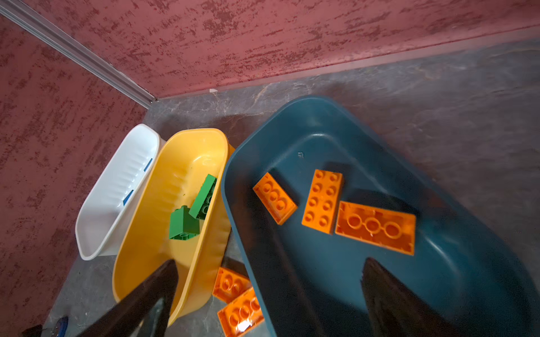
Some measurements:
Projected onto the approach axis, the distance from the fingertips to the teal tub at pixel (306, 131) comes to 190 mm.
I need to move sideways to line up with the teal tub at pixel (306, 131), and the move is 58 mm right.
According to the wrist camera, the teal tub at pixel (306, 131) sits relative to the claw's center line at 7 mm up.
